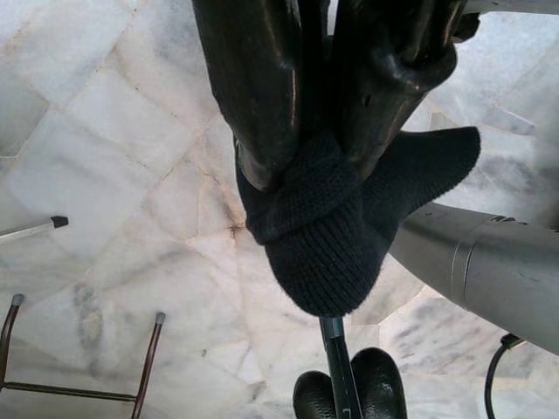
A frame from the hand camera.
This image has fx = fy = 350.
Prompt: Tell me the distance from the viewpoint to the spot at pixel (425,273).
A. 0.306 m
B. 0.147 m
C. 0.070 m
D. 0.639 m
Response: A

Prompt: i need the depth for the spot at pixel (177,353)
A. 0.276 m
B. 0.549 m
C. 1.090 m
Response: C

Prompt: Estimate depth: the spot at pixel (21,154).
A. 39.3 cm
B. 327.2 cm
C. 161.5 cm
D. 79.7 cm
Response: D

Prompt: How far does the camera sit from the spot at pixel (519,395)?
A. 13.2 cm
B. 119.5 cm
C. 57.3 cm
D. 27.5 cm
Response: B

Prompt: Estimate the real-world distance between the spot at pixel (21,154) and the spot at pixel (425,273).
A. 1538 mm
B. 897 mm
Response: B

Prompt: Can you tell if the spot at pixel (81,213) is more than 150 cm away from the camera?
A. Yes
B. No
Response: B

